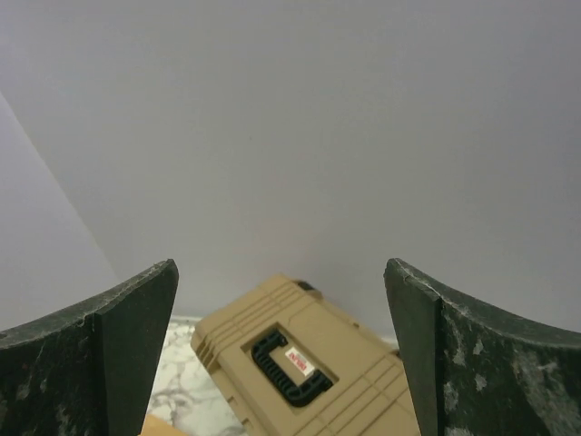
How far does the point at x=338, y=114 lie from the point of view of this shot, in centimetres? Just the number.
60.3
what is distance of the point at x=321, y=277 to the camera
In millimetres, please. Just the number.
809
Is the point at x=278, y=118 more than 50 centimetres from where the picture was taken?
Yes
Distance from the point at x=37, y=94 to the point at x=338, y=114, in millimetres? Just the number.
685
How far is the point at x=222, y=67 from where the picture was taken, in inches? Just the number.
24.5
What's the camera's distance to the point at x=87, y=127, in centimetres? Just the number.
79.3
